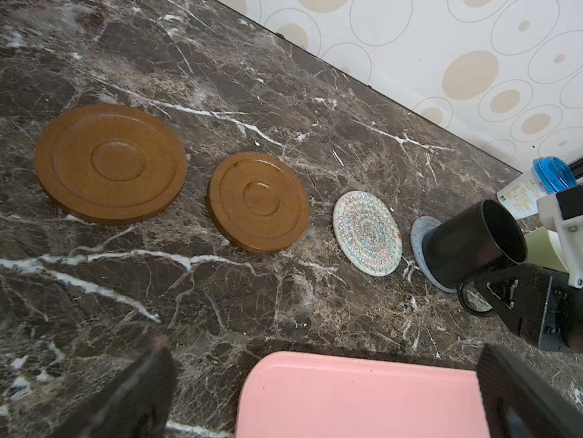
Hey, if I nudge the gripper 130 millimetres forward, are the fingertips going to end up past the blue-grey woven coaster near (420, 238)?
no
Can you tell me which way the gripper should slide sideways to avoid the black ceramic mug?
left
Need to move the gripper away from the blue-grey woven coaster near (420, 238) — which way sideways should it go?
left
